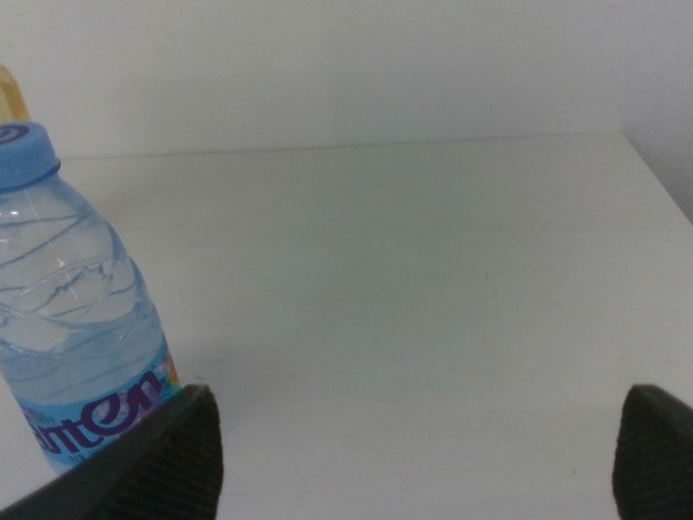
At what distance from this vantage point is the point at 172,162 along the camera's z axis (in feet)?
2.042

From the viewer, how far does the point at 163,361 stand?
29.4cm

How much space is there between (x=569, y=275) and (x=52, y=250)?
0.308 m

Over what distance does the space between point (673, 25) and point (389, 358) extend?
407 mm

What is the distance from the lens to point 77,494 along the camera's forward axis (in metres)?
0.081

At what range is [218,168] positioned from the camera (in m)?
0.605

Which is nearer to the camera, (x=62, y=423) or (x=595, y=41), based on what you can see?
(x=62, y=423)

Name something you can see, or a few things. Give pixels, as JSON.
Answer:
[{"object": "water bottle", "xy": [59, 304]}]

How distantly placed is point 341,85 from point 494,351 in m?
0.324

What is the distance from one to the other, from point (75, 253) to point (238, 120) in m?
0.389

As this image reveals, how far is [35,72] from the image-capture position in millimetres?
605

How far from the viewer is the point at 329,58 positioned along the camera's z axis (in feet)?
1.908

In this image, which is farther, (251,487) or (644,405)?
(251,487)

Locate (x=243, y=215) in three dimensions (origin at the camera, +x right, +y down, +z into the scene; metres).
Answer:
(-0.082, -0.035, 0.524)

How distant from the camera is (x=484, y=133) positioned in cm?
61.2

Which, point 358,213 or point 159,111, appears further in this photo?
point 159,111

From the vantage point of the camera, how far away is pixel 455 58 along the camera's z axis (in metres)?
0.575

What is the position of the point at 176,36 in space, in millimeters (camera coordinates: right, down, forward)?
(-147, -194, 578)
